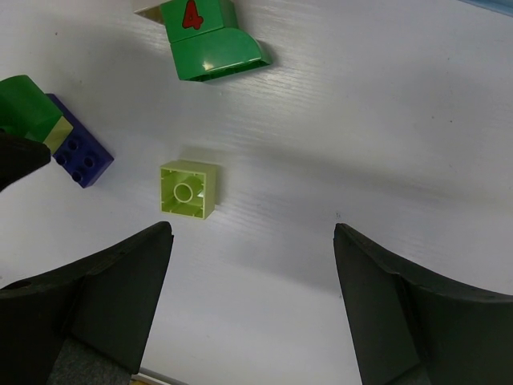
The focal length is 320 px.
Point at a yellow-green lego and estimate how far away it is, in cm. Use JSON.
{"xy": [187, 182], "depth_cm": 20.1}
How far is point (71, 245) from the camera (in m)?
0.26
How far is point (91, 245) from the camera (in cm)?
25.5
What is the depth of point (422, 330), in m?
0.07
